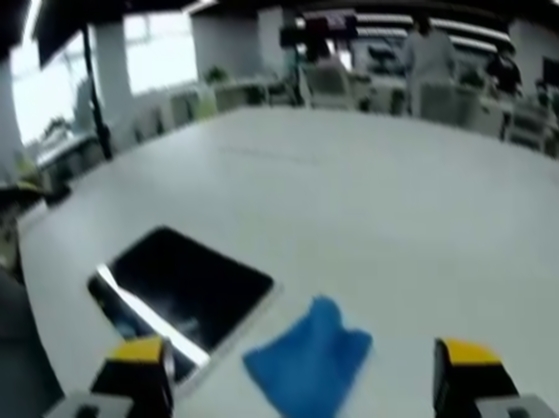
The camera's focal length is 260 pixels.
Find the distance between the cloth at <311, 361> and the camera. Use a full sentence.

As far as I can tell, the cloth at <311, 361> is 17.9 centimeters from the camera.

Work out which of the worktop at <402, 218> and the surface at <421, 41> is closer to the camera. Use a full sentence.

Measured from the camera, the closer of the worktop at <402, 218> and the surface at <421, 41> is the worktop at <402, 218>.

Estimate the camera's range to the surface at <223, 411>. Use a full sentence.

Looking through the camera, the surface at <223, 411> is about 15.8 centimeters away.

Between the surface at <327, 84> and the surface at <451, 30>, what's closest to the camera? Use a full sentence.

Between the surface at <327, 84> and the surface at <451, 30>, the one more in the foreground is the surface at <327, 84>.

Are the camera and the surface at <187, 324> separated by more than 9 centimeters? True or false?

true

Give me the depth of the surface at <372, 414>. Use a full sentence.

The camera is separated from the surface at <372, 414> by 14.3 centimeters.

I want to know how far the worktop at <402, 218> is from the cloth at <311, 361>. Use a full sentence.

The estimated distance from the cloth at <311, 361> to the worktop at <402, 218> is 26.0 centimeters.

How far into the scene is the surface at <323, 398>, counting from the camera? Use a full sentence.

The surface at <323, 398> sits 15.0 centimeters from the camera.

